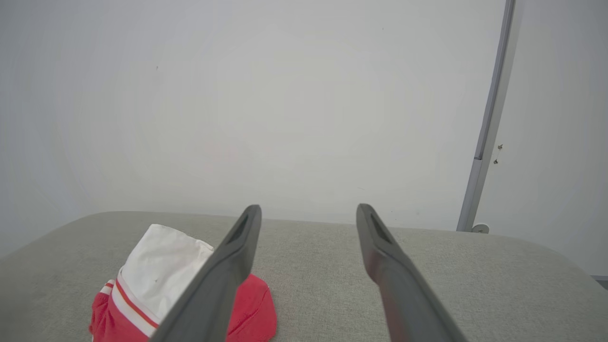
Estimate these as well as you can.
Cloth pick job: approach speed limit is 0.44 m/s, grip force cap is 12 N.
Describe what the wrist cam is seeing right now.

Two dark gripper fingers reach over a grey, fabric-like surface with rounded corners. A bundle of red and white cloth lies on the left, partly behind the left finger. Behind it all is a plain pale wall with a grey vertical strip on the right.

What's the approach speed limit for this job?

The approach speed limit is 0.44 m/s.

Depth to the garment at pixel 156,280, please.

25.1 cm

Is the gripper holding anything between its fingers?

No, the gap between the fingers is empty.

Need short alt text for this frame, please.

Open robot gripper above a grey surface with a red and white cloth bundle lying on it.

